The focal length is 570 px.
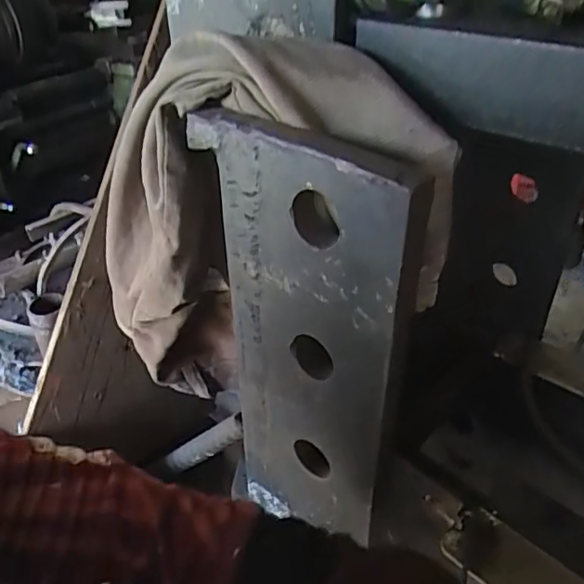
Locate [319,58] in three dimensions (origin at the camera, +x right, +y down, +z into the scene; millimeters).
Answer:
(15, -127, 313)

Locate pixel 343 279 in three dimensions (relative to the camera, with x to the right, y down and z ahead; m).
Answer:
(0.027, -0.006, 0.299)

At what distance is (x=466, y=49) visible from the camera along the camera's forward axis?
0.29 meters

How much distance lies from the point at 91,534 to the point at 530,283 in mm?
458

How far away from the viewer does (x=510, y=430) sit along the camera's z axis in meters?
0.60

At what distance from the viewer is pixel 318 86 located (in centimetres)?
31.2

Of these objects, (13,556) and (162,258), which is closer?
(13,556)

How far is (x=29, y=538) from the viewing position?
0.27 meters

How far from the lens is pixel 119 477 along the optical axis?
30.4 cm

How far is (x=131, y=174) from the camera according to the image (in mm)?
367

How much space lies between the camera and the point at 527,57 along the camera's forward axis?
0.877 feet

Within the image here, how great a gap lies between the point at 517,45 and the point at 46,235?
827 millimetres

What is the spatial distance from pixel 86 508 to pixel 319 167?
20.6 centimetres

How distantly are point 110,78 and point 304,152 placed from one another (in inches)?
77.62

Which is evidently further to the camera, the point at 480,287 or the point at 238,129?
the point at 480,287

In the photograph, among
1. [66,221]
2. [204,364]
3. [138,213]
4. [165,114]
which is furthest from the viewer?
[66,221]

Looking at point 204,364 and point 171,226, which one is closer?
point 171,226

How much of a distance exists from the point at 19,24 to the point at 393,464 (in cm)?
193.7

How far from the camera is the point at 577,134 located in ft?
0.89

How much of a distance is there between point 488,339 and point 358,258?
1.193 feet

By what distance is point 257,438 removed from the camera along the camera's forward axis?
44.1 centimetres

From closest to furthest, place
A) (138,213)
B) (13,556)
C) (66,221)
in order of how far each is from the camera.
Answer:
(13,556), (138,213), (66,221)

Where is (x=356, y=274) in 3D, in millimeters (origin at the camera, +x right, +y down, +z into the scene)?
(32, -9, 291)
